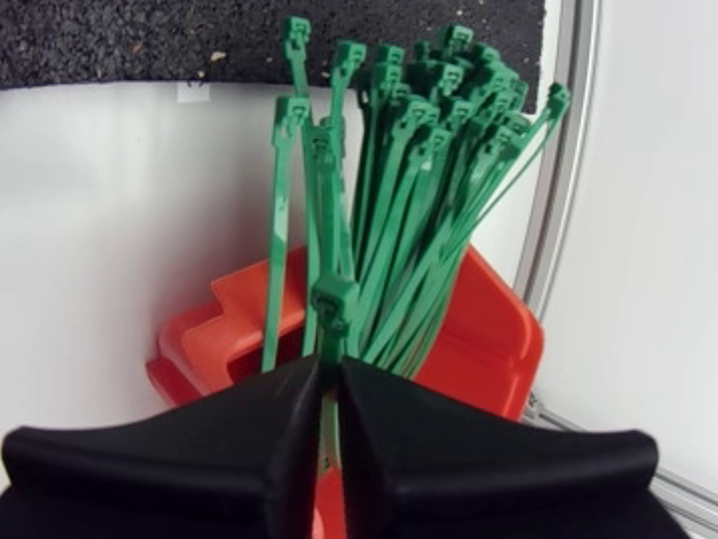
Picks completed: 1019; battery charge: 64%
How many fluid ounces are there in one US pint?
16 US fluid ounces
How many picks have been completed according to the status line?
A total of 1019 picks have been completed.
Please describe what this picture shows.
A dark two-fingered gripper holds a green cable tie above a red plastic bin containing many more green cable ties, on a pale surface with a speckled black strip along the top.
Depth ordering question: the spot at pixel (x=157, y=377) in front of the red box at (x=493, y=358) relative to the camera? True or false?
True
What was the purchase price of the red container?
The purchase price of the container cannot be determined from the photo.
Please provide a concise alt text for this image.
Robot gripper grasping a green cable tie from a bundle in a red bin.
